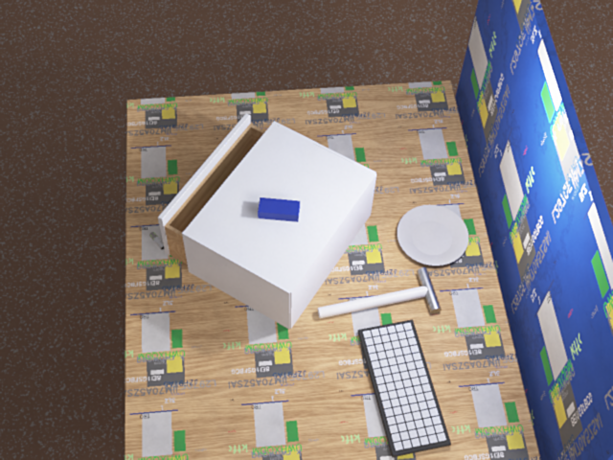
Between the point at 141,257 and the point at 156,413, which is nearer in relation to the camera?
the point at 156,413

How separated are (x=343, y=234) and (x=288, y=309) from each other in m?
0.228

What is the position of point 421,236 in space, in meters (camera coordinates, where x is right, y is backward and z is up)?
(0.280, -2.258, -0.015)

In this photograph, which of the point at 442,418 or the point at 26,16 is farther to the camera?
the point at 26,16

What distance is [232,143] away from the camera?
2.228m

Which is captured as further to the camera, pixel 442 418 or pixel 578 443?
pixel 442 418

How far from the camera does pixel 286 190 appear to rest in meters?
2.118

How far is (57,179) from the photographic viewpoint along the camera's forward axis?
311.9 cm

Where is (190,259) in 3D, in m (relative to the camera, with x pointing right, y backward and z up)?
(-0.267, -2.134, -0.067)

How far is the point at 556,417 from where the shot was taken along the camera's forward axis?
1931 millimetres

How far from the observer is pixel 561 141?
1787mm

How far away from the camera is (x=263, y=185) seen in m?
2.124

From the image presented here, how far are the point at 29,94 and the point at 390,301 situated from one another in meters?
1.784

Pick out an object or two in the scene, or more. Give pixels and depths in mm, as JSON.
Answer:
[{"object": "plate", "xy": [433, 235], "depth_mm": 2260}, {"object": "keyboard", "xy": [403, 388], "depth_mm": 2035}]

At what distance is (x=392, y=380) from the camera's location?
6.696 feet

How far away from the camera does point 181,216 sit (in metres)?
2.144

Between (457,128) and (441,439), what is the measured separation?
0.859 metres

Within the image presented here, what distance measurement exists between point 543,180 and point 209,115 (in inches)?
37.01
